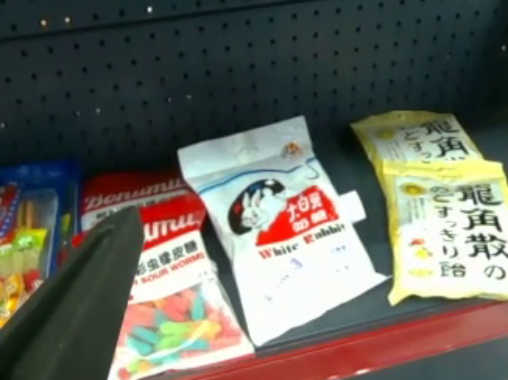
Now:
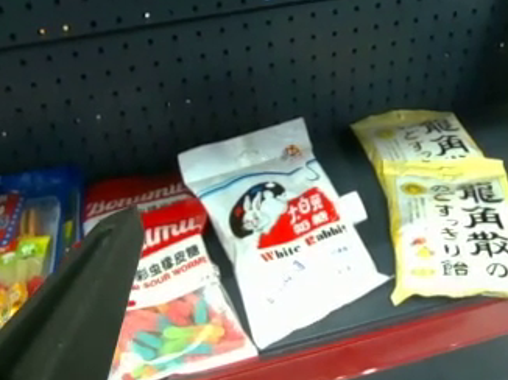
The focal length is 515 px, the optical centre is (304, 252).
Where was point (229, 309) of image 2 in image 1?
[227, 305]
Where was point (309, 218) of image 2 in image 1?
[308, 217]
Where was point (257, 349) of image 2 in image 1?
[254, 346]
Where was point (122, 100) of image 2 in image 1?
[122, 94]
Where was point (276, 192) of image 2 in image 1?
[275, 189]
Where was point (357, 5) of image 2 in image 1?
[360, 4]
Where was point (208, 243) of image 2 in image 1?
[206, 239]
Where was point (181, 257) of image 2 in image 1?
[179, 253]
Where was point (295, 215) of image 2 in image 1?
[294, 213]
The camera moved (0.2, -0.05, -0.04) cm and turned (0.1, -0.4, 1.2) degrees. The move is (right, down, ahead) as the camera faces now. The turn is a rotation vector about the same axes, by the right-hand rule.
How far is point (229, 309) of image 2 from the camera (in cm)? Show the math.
Match in image 1: (227, 305)
Lens distortion: small
With the camera's turn undone = (227, 305) rotated by (-0.1, 0.4, -1.2) degrees = (232, 307)
Disparity in x = 232 - 229 = 3 px, too small to triangulate
Depth ≈ 45.3 cm
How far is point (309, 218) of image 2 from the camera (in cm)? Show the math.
Match in image 1: (308, 217)
Lens distortion: small
With the camera's turn undone = (308, 217) rotated by (-0.1, 0.4, -1.2) degrees = (311, 218)
Disparity in x = 311 - 309 = 2 px, too small to triangulate
Depth ≈ 49.3 cm
